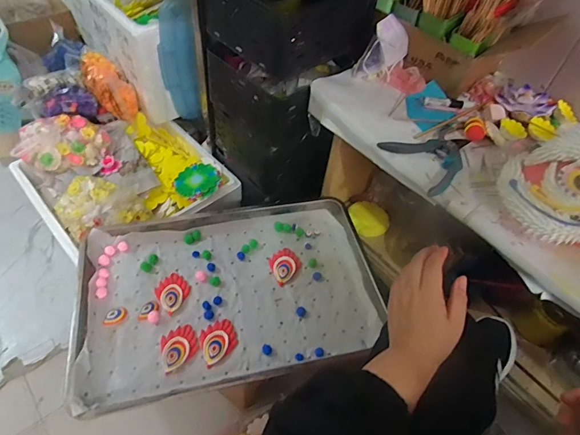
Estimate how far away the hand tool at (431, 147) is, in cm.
73.9
